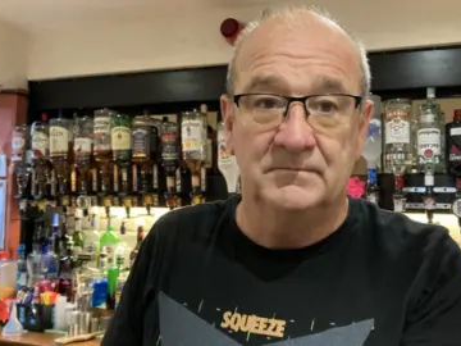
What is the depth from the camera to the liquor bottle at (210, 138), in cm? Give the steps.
Opposite edges: (205, 103), (212, 173)
Real size across the line of sight ≈ 35.3 cm
Apparent size = sqrt((212 - 205)^2 + (173 - 103)^2) = 70 px
Focal length ≈ 510 px
Depth = focal length * real size / apparent size = 510 * 35.3 / 70 = 257.2 cm
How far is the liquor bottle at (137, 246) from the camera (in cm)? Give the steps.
Opposite edges: (142, 226), (130, 267)
Real size across the line of sight ≈ 22.5 cm
Apparent size = sqrt((142 - 130)^2 + (267 - 226)^2) = 43 px
Depth = focal length * real size / apparent size = 510 * 22.5 / 43 = 266.9 cm
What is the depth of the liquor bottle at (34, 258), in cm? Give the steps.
Opposite edges: (34, 235), (35, 283)
Real size across the line of sight ≈ 25.2 cm
Apparent size = sqrt((35 - 34)^2 + (283 - 235)^2) = 48 px
Depth = focal length * real size / apparent size = 510 * 25.2 / 48 = 267.8 cm
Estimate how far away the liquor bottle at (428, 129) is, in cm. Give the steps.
Opposite edges: (431, 87), (433, 172)
Real size across the line of sight ≈ 35.8 cm
Apparent size = sqrt((433 - 431)^2 + (172 - 87)^2) = 85 px
Depth = focal length * real size / apparent size = 510 * 35.8 / 85 = 214.8 cm
